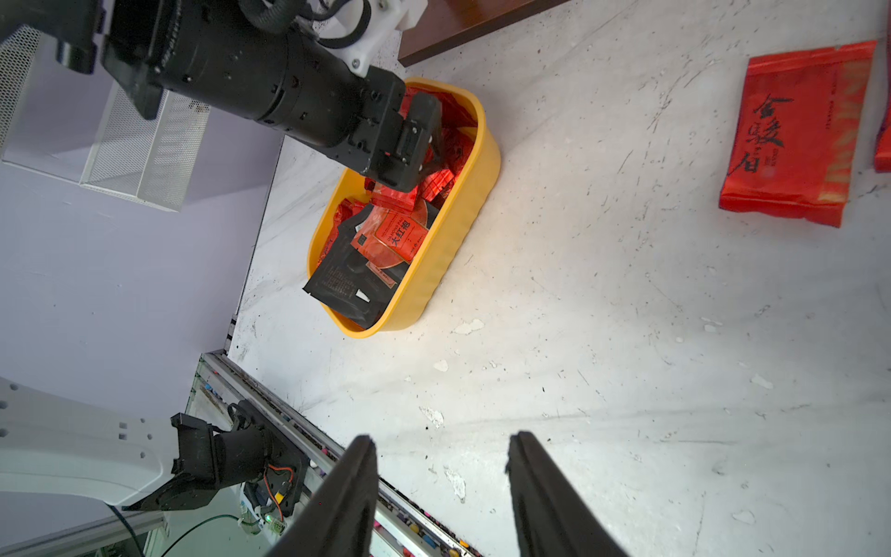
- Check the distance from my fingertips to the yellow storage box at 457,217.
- From the fingertips, the distance to the yellow storage box at 457,217 comes to 21.9 centimeters.
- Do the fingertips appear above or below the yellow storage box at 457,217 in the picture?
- The fingertips appear below the yellow storage box at 457,217 in the picture.
